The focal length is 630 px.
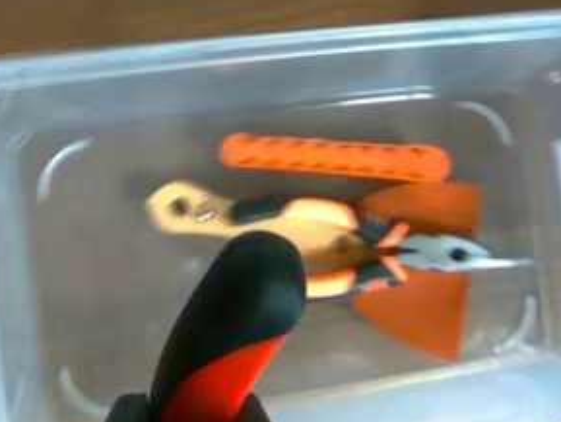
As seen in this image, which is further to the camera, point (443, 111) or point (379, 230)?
point (443, 111)

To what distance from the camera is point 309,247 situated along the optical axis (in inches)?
13.24

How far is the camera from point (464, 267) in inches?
13.68

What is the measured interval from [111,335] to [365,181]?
16.3cm

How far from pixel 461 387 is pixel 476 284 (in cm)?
5.9

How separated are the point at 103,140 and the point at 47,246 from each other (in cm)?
6.4

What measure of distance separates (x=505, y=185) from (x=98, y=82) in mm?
248

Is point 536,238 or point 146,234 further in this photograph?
point 536,238

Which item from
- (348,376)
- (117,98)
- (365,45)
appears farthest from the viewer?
(348,376)

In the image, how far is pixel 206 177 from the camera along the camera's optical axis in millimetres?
345

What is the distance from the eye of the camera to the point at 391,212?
0.354 meters

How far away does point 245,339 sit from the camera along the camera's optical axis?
0.081 metres

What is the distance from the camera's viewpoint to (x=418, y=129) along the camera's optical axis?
1.244 ft

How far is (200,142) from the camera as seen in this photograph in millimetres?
347

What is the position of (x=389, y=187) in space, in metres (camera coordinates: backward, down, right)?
(-0.364, -0.013, 0.059)

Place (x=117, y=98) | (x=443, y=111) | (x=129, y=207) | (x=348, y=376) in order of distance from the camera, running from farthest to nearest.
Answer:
1. (x=443, y=111)
2. (x=348, y=376)
3. (x=129, y=207)
4. (x=117, y=98)

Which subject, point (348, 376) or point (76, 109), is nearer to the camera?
point (76, 109)

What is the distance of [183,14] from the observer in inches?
13.72

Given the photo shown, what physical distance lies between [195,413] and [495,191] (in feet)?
1.107

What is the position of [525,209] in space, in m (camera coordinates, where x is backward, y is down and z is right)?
(-0.393, -0.001, 0.142)

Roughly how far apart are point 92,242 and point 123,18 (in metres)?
0.124

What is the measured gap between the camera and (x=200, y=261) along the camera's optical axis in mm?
343

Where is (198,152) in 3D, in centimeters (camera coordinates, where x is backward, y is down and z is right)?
(-34.6, -3.2, -4.6)
